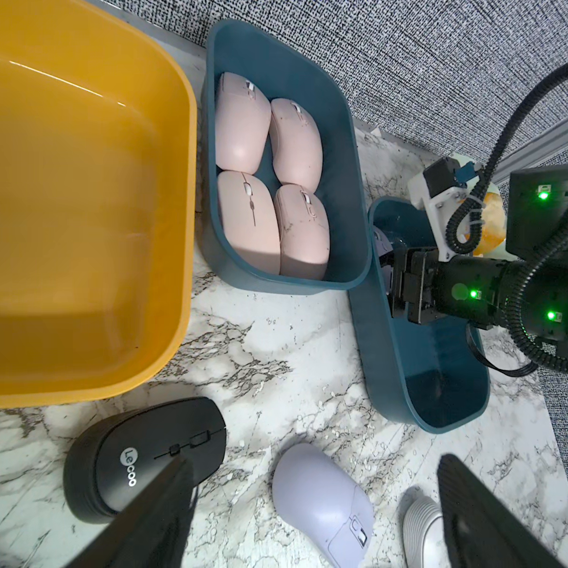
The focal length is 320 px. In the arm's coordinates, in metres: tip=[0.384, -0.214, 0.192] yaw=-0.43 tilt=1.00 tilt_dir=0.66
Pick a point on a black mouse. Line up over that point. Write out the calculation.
Black mouse: pixel (128, 446)
Going straight down, the gripper lands at: (176, 443)
Offset right in the image ≈ -0.028 m
Offset up in the image ≈ -0.001 m
Image right, in the arm's axes = (cos(yaw), sin(yaw)) = (cos(-0.43), sin(-0.43)) = (0.909, -0.417)
Image up, in the arm's axes = (-sin(yaw), cos(yaw)) = (0.417, 0.909)
Move = offset right × image right + offset up × image up = -0.028 × (0.909, -0.417) + (-0.001) × (0.417, 0.909) = (-0.026, 0.011) m
Target = tip + move = (0.384, -0.214) + (-0.026, 0.011) = (0.358, -0.203) m
Length of the move = √((-0.026)² + 0.011²) = 0.028 m
Already lined up (within 0.02 m)? 0.028 ≥ 0.02, so no
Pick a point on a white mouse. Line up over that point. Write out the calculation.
White mouse: pixel (323, 503)
Going straight down, the gripper lands at: (176, 443)
Offset right in the image ≈ 0.115 m
Offset up in the image ≈ -0.043 m
Image right, in the arm's axes = (cos(yaw), sin(yaw)) = (cos(-0.43), sin(-0.43)) = (0.909, -0.417)
Image up, in the arm's axes = (-sin(yaw), cos(yaw)) = (0.417, 0.909)
Move = offset right × image right + offset up × image up = 0.115 × (0.909, -0.417) + (-0.043) × (0.417, 0.909) = (0.087, -0.087) m
Target = tip + move = (0.384, -0.214) + (0.087, -0.087) = (0.471, -0.301) m
Length of the move = √(0.087² + (-0.087)²) = 0.123 m
Already lined up (within 0.02 m)? 0.123 ≥ 0.02, so no
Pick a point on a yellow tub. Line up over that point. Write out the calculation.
Yellow tub: pixel (21, 113)
Going straight down, the gripper lands at: (176, 443)
Offset right in the image ≈ -0.130 m
Offset up in the image ≈ 0.202 m
Image right, in the arm's axes = (cos(yaw), sin(yaw)) = (cos(-0.43), sin(-0.43)) = (0.909, -0.417)
Image up, in the arm's axes = (-sin(yaw), cos(yaw)) = (0.417, 0.909)
Move = offset right × image right + offset up × image up = -0.130 × (0.909, -0.417) + 0.202 × (0.417, 0.909) = (-0.034, 0.238) m
Target = tip + move = (0.384, -0.214) + (-0.034, 0.238) = (0.350, 0.024) m
Length of the move = √((-0.034)² + 0.238²) = 0.240 m
Already lined up (within 0.02 m)? 0.240 ≥ 0.02, so no
